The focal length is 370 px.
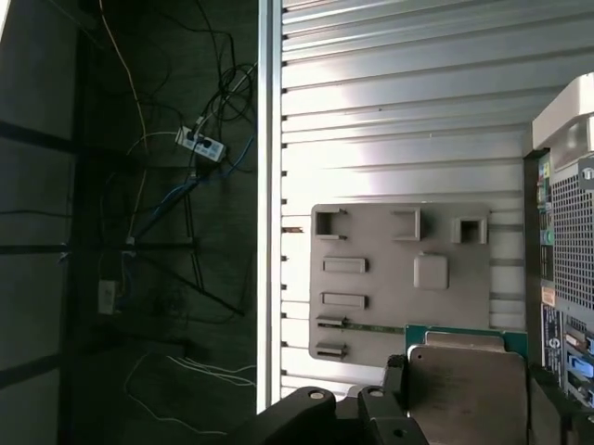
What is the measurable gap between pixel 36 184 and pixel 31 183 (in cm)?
2.0

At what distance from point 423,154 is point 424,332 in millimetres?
256

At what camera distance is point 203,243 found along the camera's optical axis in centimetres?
143.1

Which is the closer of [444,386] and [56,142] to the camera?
[444,386]

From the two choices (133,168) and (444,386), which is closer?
(444,386)

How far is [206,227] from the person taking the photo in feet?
4.694

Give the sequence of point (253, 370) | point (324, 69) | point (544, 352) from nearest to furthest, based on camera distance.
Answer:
1. point (544, 352)
2. point (324, 69)
3. point (253, 370)

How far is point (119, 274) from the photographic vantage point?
5.181 feet

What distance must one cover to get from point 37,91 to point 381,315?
1.826m

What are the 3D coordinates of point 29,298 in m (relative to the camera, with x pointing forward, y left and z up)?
(1.557, 1.139, -0.293)

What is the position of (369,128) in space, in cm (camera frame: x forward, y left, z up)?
(39.7, -8.1, 10.9)

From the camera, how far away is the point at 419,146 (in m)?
0.381

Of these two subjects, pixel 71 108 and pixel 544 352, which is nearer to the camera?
pixel 544 352

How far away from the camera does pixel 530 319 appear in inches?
13.25

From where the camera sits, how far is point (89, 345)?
1612 mm

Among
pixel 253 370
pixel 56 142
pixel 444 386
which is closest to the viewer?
pixel 444 386

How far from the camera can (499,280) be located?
35.9cm

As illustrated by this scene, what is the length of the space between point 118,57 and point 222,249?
1026 millimetres

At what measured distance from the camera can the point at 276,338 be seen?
40.3 centimetres

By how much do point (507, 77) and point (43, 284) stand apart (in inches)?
72.87

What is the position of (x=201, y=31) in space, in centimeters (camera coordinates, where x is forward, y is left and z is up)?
(147.7, 37.8, 80.5)

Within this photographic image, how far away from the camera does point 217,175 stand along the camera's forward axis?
4.673 feet

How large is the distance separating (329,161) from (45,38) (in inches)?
71.04
